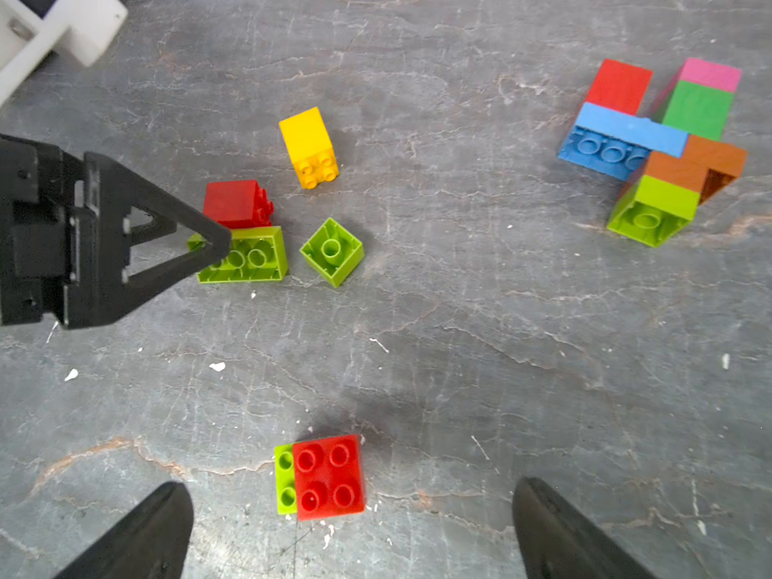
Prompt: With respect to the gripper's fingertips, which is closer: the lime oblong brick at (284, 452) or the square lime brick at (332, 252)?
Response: the lime oblong brick

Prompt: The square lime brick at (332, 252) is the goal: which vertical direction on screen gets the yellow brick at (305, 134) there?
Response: down

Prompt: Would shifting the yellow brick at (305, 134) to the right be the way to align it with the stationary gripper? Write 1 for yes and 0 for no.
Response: 1

